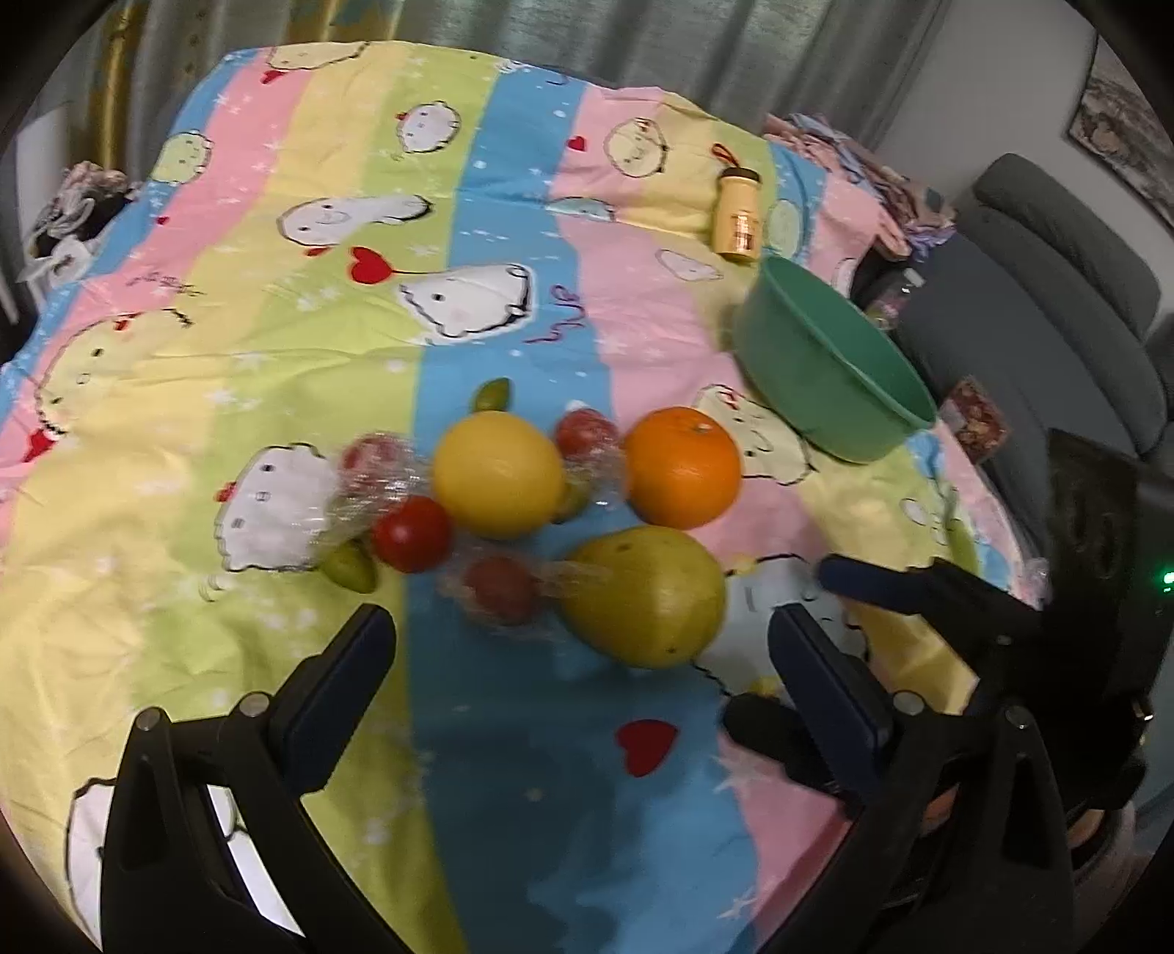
<question>Is the lemon located at (499, 481) small enough across to fit a 2.6 cm opening? Answer yes or no.</question>
<answer>No</answer>
<question>What's the 3D distance the lemon located at (499, 481) to the cartoon sheet located at (360, 233) (centimeters)?</question>
<answer>29.7 cm</answer>
<question>What is the depth value of the cartoon sheet located at (360, 233) (centimeters)?</question>
<answer>30.7 cm</answer>
